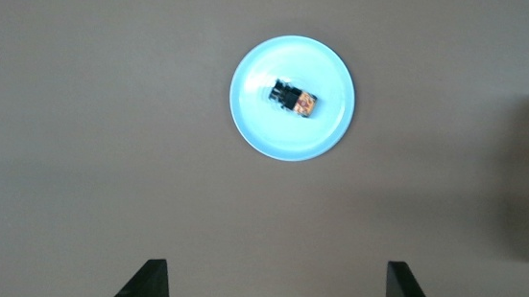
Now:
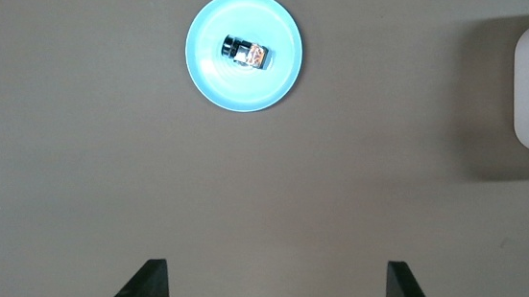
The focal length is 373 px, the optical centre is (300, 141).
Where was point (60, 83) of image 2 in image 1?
[93, 104]
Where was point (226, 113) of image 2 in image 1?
[263, 157]
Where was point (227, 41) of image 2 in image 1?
[277, 86]
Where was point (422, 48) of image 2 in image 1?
[478, 117]
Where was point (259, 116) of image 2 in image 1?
[298, 165]
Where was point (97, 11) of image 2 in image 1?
[142, 35]
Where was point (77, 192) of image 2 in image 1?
[93, 218]
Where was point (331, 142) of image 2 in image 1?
[370, 201]
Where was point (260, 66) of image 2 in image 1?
[307, 115]
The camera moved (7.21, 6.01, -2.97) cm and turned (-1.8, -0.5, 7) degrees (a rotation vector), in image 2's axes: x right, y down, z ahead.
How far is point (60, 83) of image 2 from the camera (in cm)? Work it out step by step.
In image 1: (93, 104)
Lens distortion: small
With the camera's turn undone = (93, 104) rotated by (1.8, 0.5, -7) degrees = (93, 118)
Shift in y = 118 − 83 = 35 px
Pixels from centre = 118 − 141 = -23 px
Depth = (focal length × move down − pixels from centre × move ahead) / shift = (373 × 6.01 − (-23) × (-2.97)) / 35 = (2241.73 − 68.31) / 35 = 2173.42 / 35 = 62.1 cm
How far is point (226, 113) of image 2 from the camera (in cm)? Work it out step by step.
In image 1: (263, 157)
Lens distortion: small
With the camera's turn undone = (263, 157) rotated by (1.8, 0.5, -7) degrees = (268, 149)
Shift in x = 268 − 226 = 42 px
Pixels from centre = 268 − 300 = -32 px
Depth = (focal length × move right − pixels from centre × move ahead) / shift = (373 × 7.21 − (-32) × (-2.97)) / 42 = (2689.33 − 95.04) / 42 = 2594.29 / 42 = 61.8 cm
